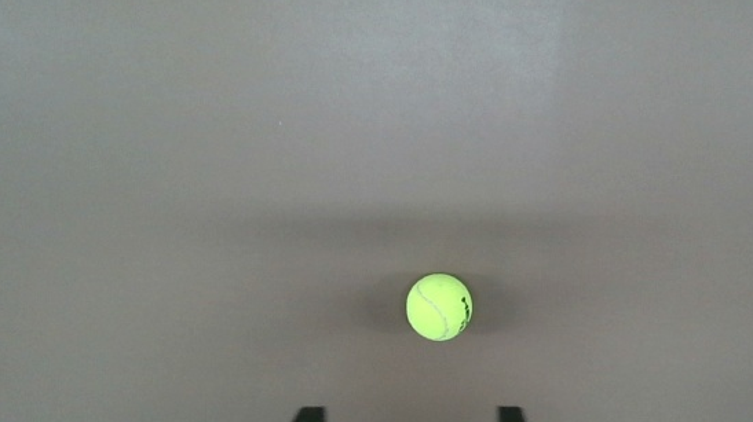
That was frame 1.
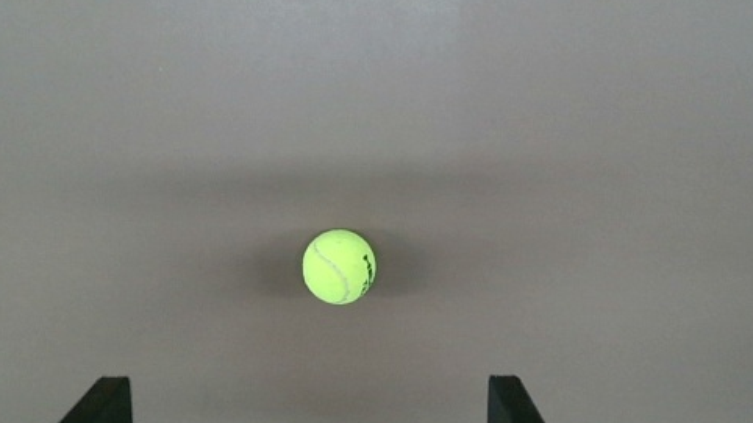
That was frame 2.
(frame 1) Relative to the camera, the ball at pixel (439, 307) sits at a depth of 19.6 in.
